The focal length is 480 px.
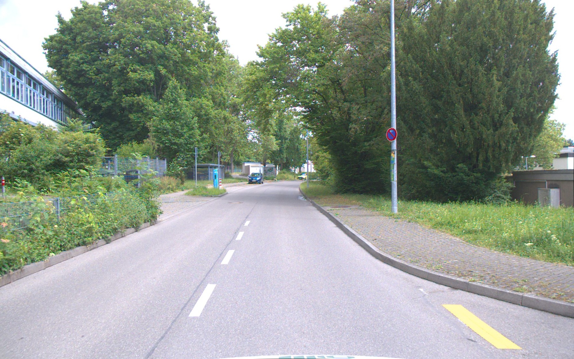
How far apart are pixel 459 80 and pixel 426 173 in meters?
3.83

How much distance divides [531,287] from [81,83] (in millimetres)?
51210

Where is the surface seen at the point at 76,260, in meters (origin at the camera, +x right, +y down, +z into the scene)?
(-3.82, 1.42, 8.58)

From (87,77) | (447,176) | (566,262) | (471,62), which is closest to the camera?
(566,262)

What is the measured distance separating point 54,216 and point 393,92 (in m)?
13.9

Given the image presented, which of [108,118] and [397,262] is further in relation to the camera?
[108,118]

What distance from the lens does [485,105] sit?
16.7 m

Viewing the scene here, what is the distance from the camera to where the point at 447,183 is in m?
18.7

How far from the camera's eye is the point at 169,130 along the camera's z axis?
37.8m

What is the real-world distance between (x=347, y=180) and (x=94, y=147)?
15.2 m

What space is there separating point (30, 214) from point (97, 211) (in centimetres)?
225

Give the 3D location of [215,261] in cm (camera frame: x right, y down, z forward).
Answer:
(-137, 144, 865)

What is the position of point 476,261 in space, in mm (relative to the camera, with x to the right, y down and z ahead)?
(3022, 1329, 7912)

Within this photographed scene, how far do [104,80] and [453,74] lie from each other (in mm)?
40781

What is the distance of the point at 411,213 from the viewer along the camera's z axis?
49.7 ft

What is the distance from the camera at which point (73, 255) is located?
28.5ft

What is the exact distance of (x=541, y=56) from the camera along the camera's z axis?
16597 millimetres

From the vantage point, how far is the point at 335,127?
1126 inches

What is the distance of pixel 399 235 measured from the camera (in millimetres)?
11150

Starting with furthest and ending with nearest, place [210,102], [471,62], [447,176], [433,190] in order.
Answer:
1. [210,102]
2. [433,190]
3. [447,176]
4. [471,62]

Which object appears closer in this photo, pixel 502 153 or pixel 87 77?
pixel 502 153

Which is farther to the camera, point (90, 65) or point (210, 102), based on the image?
point (210, 102)

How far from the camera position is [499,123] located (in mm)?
16821
